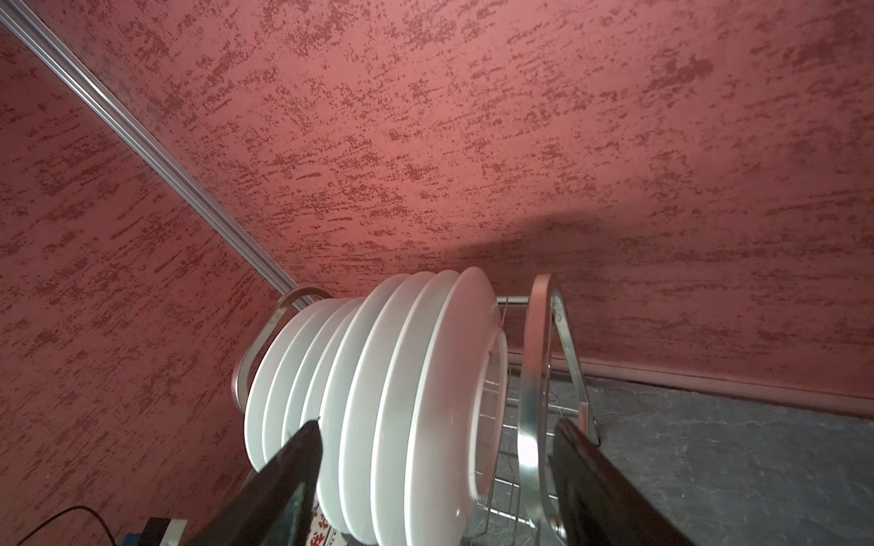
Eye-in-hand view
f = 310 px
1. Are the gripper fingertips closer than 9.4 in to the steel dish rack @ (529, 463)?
yes
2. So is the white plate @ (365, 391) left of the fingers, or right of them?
left
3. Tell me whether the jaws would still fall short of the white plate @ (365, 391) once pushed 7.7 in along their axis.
no
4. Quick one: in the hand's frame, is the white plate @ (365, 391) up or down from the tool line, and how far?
2.6 in down
